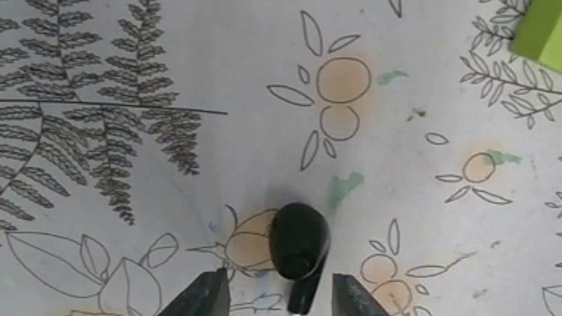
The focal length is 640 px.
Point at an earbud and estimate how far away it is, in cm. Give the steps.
Location: (298, 226)
Endpoints: (270, 254), (323, 263)
Span in pixels = sqrt((323 - 270)**2 + (263 - 254)**2) = 54 px
Real span ~ 1.3 cm
Distance from the camera = focal length * real span / span in pixels = 640 * 1.3 / 54 = 15.4 cm
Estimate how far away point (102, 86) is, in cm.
13.9
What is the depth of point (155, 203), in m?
0.151
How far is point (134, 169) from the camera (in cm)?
14.7
